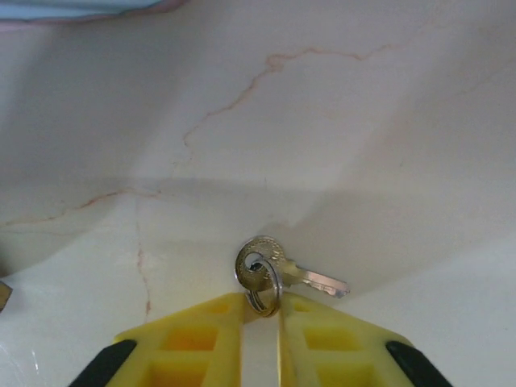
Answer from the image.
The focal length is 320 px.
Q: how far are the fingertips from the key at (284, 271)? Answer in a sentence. Distance from the claw tips to the key at (284, 271) is estimated at 14 mm.
